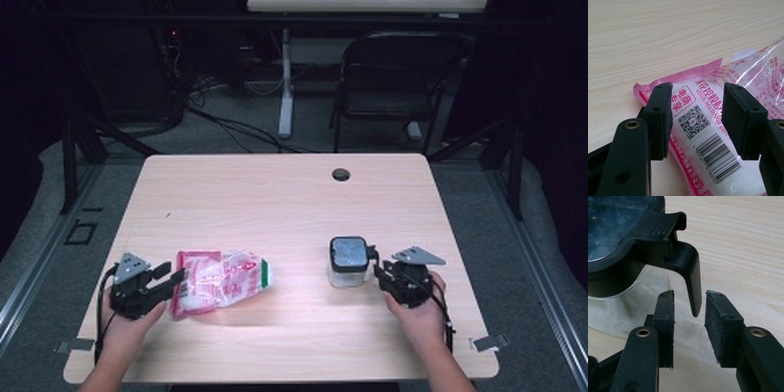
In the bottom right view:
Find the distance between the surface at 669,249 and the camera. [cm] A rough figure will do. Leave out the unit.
8
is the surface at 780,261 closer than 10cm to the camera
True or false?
False.
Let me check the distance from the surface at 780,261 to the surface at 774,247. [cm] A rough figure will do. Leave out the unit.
2
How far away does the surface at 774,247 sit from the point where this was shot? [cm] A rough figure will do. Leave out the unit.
21
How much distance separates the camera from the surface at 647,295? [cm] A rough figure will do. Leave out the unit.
17
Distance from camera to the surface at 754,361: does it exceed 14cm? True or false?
False.
